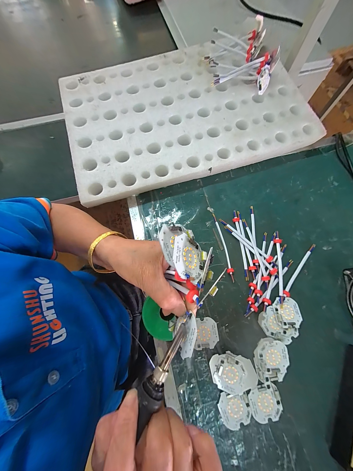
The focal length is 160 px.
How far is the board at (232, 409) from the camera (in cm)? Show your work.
Edges: (234, 395), (234, 431)
Actual size ≈ 5.3 cm
Apparent size = 431 − 395 = 36 px
Depth = focal length × actual size / apparent size = 160 × 5.3 / 36 = 23.6 cm
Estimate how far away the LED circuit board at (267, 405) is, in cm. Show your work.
Edges: (265, 382), (275, 421)
Actual size ≈ 6.1 cm
Apparent size = √((275 − 265)² + (421 − 382)²) = 40 px
Depth = focal length × actual size / apparent size = 160 × 6.1 / 40 = 24.4 cm
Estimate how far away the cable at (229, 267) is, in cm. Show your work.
Edges: (214, 214), (232, 281)
Actual size ≈ 13.8 cm
Apparent size = √((232 − 214)² + (281 − 214)²) = 69 px
Depth = focal length × actual size / apparent size = 160 × 13.8 / 69 = 32.0 cm
